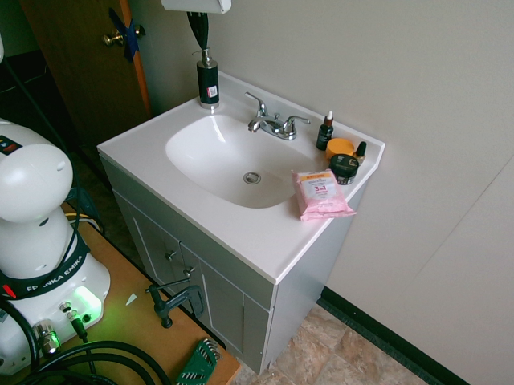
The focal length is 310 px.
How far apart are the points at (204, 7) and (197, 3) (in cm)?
2.2
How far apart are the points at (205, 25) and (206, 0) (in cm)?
7.6
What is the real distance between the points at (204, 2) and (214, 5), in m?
0.028
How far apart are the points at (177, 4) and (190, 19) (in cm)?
4.7
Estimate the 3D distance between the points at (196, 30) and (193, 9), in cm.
5.5
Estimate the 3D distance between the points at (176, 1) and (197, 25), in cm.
7.3
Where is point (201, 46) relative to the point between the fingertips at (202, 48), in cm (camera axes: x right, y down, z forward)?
-0.2, 0.2, -1.4
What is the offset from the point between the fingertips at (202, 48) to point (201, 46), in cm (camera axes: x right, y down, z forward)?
-0.2, 0.1, -1.6
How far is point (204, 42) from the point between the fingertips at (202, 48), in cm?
2.0
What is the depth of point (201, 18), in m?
0.817
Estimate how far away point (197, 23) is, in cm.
83.2
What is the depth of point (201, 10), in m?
0.797
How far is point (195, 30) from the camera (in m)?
0.849
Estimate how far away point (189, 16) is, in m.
0.830
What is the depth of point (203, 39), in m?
0.862
